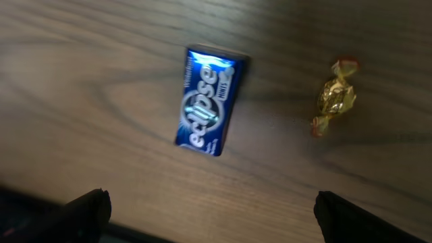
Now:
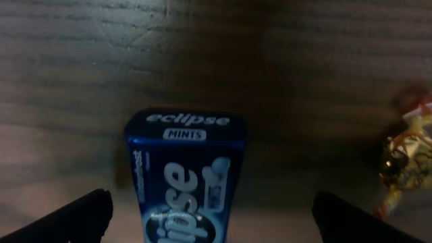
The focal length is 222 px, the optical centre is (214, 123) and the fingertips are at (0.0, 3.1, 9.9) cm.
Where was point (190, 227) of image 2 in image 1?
[206, 108]
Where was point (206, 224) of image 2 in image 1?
[215, 107]
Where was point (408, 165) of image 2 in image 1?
[330, 95]
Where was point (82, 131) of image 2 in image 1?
[161, 54]
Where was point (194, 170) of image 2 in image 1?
[215, 72]
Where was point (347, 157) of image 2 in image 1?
[303, 96]
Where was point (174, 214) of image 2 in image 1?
[200, 97]
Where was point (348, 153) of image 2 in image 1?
[304, 93]
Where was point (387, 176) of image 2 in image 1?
[320, 103]
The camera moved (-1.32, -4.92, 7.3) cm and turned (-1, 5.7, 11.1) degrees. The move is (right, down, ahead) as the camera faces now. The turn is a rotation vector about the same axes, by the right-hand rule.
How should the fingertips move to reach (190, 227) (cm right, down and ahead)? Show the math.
Match in image 1: (206, 108)
Lens distortion: small
Without the rotation = (206, 108) rotated by (1, -5.7, -11.1) degrees = (181, 108)
Shift in y = 108 - 227 = -119 px
Pixels from centre = 108 - 123 = -15 px
Depth = (focal length * move down - pixels from centre * move ahead) / shift = (222 * (-4.92) - (-15) * 7.3) / (-119) = (-1092.24 - (-109.5)) / (-119) = -982.74 / (-119) = 8.3 cm
Right of the camera = (x - centre x) * depth / focal length = (190 - 214) * 8.3 / 222 = -0.9 cm
Down from the camera = (y - centre y) * depth / focal length = (227 - 123) * 8.3 / 222 = 3.9 cm
From the fingertips = (right, down, depth) - fingertips = (-0.9, 3.9, 8.3) - (0.0, 3.1, 9.9) = (-0.9, 0.8, -1.6) cm
If I closed now, would that point be between the fingertips? yes
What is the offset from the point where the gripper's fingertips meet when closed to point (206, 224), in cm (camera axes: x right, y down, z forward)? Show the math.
Match in image 1: (215, 107)
Lens distortion: small
Without the rotation = (215, 107) rotated by (1, -5.7, -11.1) degrees = (189, 105)
Shift in y = 105 - 224 = -119 px
Pixels from centre = 105 - 123 = -18 px
Depth = (focal length * move down - pixels from centre * move ahead) / shift = (222 * (-4.92) - (-18) * 7.3) / (-119) = (-1092.24 - (-131.4)) / (-119) = -960.84 / (-119) = 8.1 cm
Right of the camera = (x - centre x) * depth / focal length = (206 - 214) * 8.1 / 222 = -0.3 cm
Down from the camera = (y - centre y) * depth / focal length = (224 - 123) * 8.1 / 222 = 3.7 cm
From the fingertips = (right, down, depth) - fingertips = (-0.3, 3.7, 8.1) - (0.0, 3.1, 9.9) = (-0.3, 0.6, -1.8) cm
If I closed now, would that point be between the fingertips? yes
